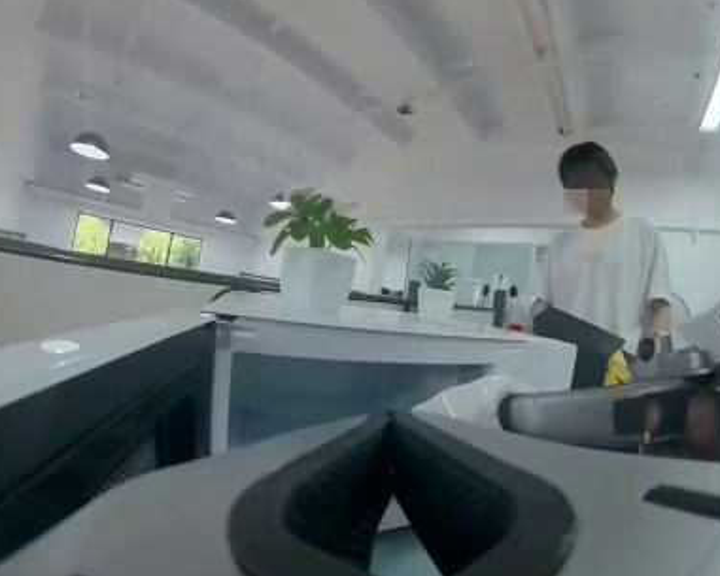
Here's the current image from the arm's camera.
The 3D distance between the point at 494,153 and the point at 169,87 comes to 4.54 m.
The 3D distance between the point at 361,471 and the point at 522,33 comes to 3.21 m.
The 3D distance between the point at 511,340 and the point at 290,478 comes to 0.32 m.
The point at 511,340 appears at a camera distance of 0.31 m.
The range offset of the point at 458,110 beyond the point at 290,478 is 2.87 m.
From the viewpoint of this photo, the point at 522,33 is 1.74 m away.
